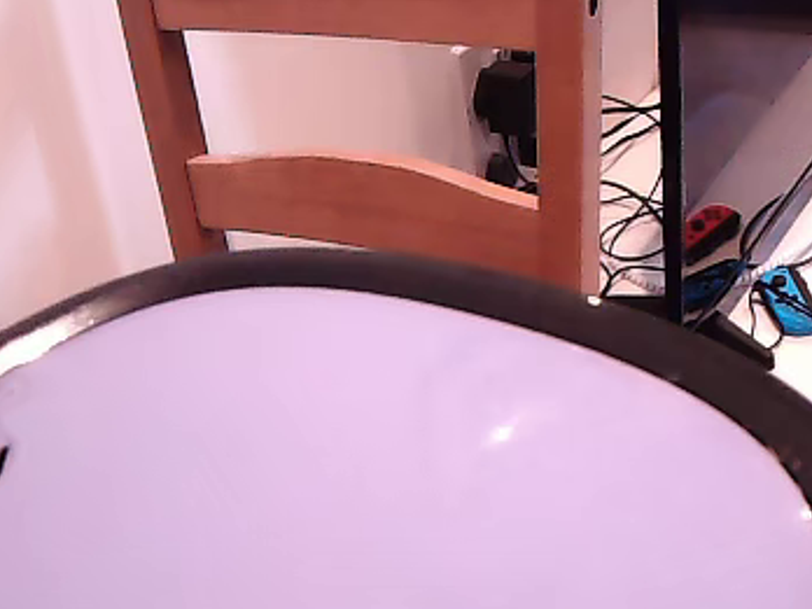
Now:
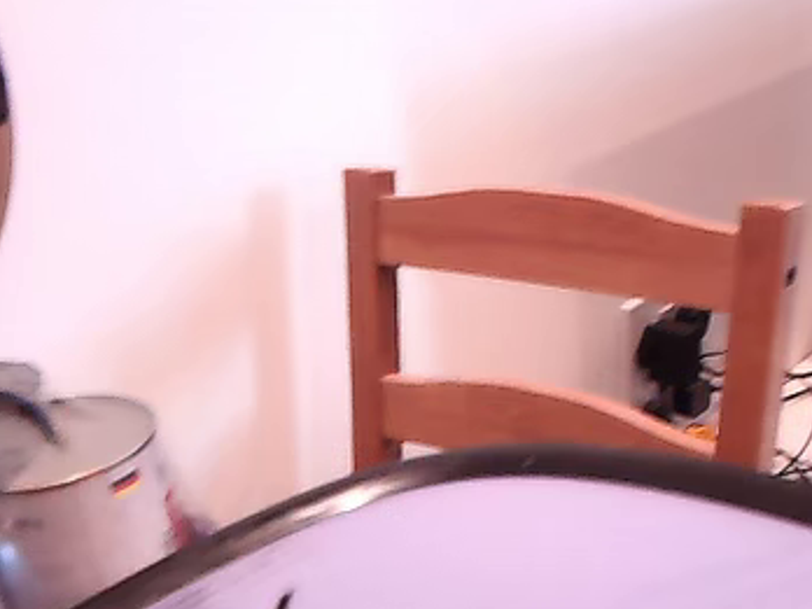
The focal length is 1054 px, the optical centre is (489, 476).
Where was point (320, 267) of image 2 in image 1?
[99, 40]
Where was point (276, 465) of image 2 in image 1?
[92, 269]
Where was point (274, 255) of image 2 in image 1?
[41, 31]
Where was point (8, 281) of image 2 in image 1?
out of view
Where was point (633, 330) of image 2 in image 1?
[466, 77]
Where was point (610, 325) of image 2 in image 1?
[442, 74]
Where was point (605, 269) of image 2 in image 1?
[402, 14]
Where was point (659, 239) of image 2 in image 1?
out of view
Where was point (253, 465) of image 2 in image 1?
[68, 272]
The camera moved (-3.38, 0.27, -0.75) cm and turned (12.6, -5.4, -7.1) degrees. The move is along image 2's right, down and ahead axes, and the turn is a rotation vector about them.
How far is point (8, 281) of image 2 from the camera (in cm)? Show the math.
Same point in image 1: out of view, so can't triangulate
Estimated depth ≈ 59.1 cm
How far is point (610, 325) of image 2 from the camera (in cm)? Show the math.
Same point in image 1: (442, 74)
Lens distortion: small
Without the rotation = (442, 74) rotated by (-12.6, 5.4, 7.1) degrees = (575, 325)
Shift in x = 575 − 610 = -35 px
Pixels from centre = 575 − 489 = 86 px
Depth = (focal length × move right − pixels from centre × move ahead) / shift = (1054 × (-3.38) − 86 × (-0.75)) / (-35) = (-3562.52 − (-64.5)) / (-35) = -3498.02 / (-35) = 99.9 cm
